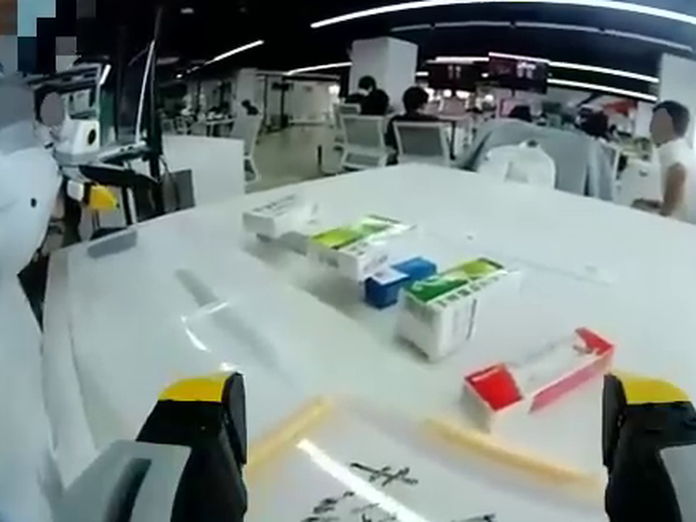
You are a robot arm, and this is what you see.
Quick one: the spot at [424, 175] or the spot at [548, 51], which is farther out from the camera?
spot at [548, 51]

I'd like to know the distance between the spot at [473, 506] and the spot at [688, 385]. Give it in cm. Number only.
25.0

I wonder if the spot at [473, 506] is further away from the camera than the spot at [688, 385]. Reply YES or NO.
NO

